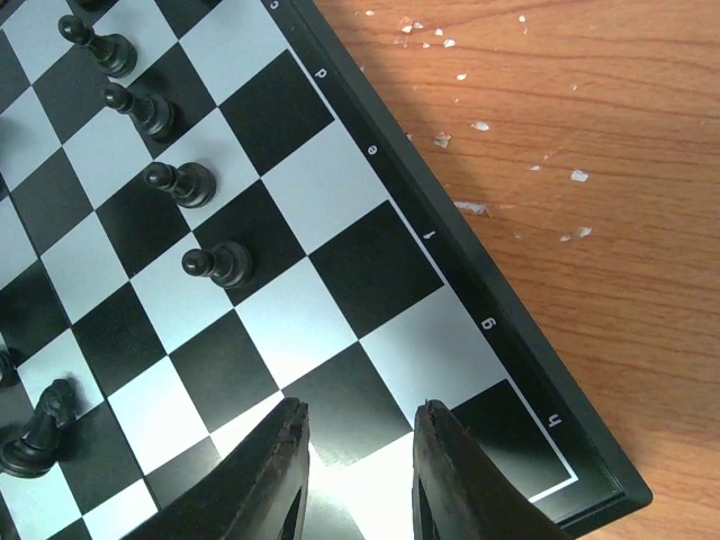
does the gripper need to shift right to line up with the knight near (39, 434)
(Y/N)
N
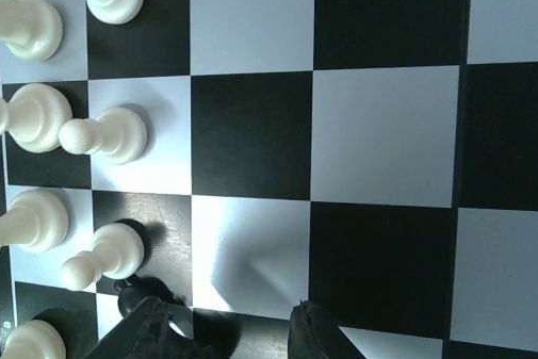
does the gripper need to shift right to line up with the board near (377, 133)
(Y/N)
Y
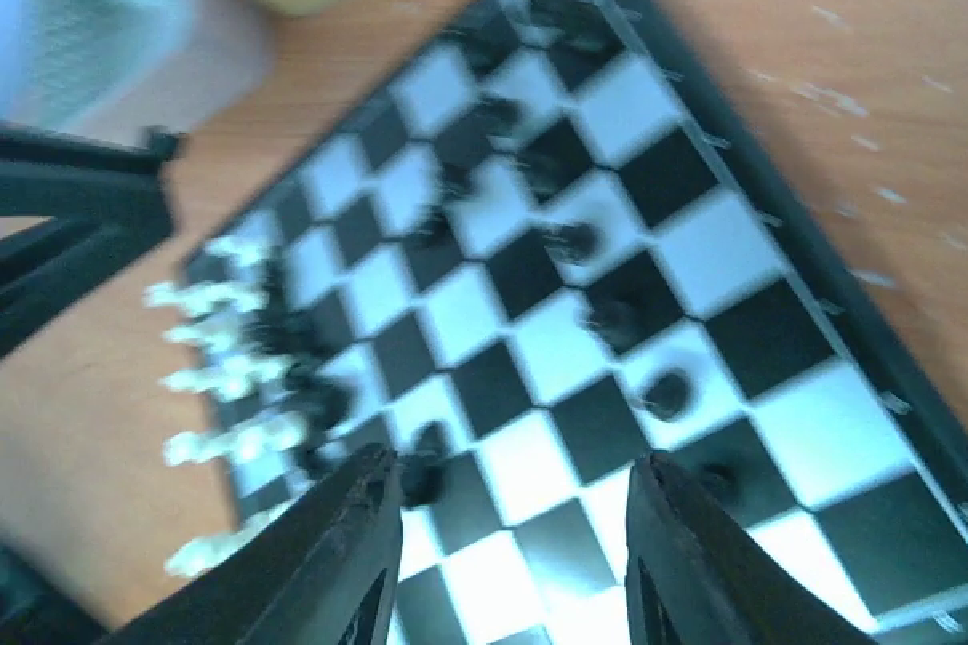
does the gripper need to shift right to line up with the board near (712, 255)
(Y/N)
Y
